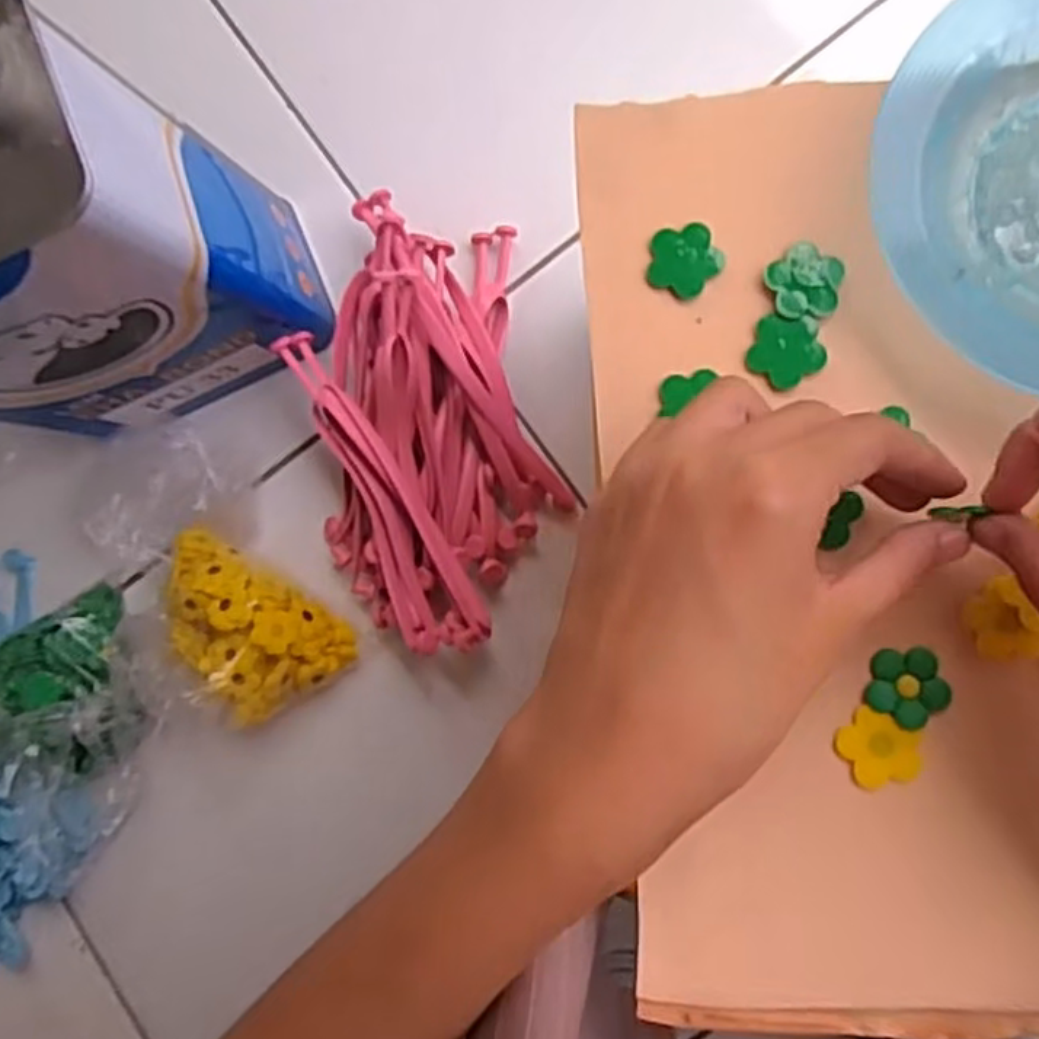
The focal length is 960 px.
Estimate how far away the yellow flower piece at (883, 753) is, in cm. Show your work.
Opposite edges: (832, 746), (922, 746)
True size: about 2.6 cm
Apparent size = 922 - 832 = 90 px
Depth = focal length * true size / apparent size = 960 * 2.6 / 90 = 27.7 cm
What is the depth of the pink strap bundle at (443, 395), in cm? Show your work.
Opposite edges: (377, 191), (481, 644)
True size: about 25.9 cm
Apparent size = sqrt((481 - 377)^2 + (644 - 191)^2) = 465 px
Depth = focal length * true size / apparent size = 960 * 25.9 / 465 = 53.5 cm
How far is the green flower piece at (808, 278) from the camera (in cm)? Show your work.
Opposite edges: (762, 278), (845, 278)
True size: about 2.5 cm
Apparent size = 845 - 762 = 83 px
Depth = focal length * true size / apparent size = 960 * 2.5 / 83 = 28.9 cm
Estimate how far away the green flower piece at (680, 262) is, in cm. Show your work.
Opposite edges: (685, 224), (685, 302)
True size: about 2.5 cm
Apparent size = 302 - 224 = 78 px
Depth = focal length * true size / apparent size = 960 * 2.5 / 78 = 30.8 cm
